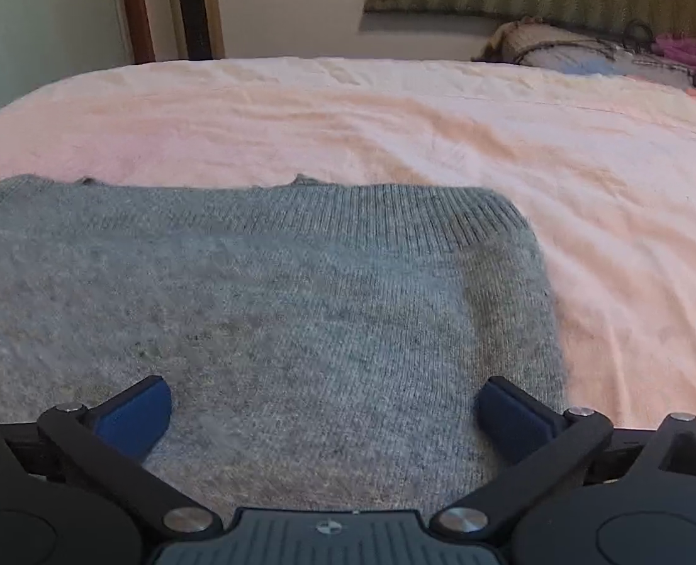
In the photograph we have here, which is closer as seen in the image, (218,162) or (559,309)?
(559,309)

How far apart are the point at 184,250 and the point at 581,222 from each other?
200 mm

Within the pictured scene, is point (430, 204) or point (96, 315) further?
point (430, 204)

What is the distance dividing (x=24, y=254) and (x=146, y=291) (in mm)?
91

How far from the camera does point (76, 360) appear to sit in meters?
0.16

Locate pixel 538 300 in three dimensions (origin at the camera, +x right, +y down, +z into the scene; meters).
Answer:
(0.073, 0.007, 0.169)

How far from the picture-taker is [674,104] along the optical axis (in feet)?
1.34

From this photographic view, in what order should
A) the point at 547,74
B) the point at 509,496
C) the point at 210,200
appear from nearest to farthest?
the point at 509,496 < the point at 210,200 < the point at 547,74

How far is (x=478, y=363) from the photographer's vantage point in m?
0.16

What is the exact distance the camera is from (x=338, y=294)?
0.618ft

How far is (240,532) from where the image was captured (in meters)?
0.06

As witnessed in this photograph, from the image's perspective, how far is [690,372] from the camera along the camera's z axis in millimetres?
141

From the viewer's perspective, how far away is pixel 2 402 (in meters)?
0.14

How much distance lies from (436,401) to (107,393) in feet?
0.37

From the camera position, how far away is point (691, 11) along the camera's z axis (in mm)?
891

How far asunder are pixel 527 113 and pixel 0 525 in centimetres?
41.5

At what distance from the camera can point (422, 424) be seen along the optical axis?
14.1 cm

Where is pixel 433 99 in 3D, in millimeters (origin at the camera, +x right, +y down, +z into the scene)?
(73, -155, 373)

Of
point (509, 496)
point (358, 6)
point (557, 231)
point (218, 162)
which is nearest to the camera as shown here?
point (509, 496)

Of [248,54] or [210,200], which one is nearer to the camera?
[210,200]

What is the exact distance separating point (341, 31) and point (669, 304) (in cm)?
126.4

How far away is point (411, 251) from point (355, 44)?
3.969 feet

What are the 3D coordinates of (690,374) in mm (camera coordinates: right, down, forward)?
(129, 35, 140)
